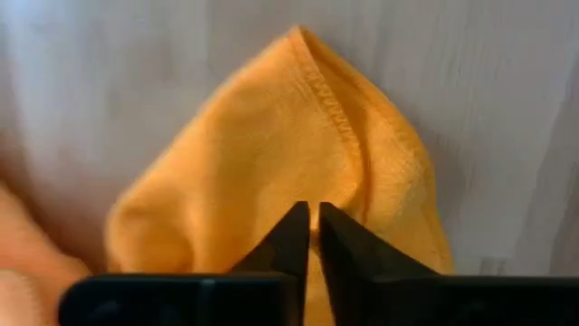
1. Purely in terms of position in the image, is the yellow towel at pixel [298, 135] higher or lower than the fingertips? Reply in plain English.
In the image, the yellow towel at pixel [298, 135] appears higher than the fingertips.
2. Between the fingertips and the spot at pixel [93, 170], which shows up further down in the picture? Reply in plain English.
In the picture, the fingertips appear further down.
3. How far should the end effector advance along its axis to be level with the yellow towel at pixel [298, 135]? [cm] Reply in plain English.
Looking down the gripper's axis, the fingertips are behind the yellow towel at pixel [298, 135] by 1.3 centimetres.
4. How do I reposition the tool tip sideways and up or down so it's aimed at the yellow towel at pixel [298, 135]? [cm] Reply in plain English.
To point right at the yellow towel at pixel [298, 135], I need to shift 0.7 centimetres left and 2.8 centimetres up.
